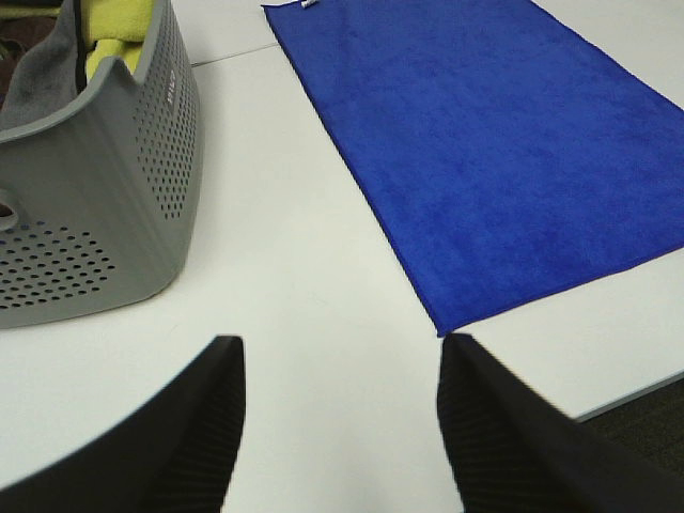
Is the distance from the camera to the spot at pixel (613, 185) greater than the distance to the spot at pixel (457, 436)? Reply YES or NO.
YES
Report the depth value at the spot at pixel (82, 226). Report lengths in cm.
I'd say 36.1 centimeters.
What depth does the camera see the spot at pixel (664, 138) at, in cm?
52.0 centimeters or so.
How far is the spot at pixel (457, 436) to the spot at pixel (82, 226), in cm?
32.7 centimeters or so.
Depth reading at the spot at pixel (32, 421), in cm?
Depth: 38.8 centimeters.
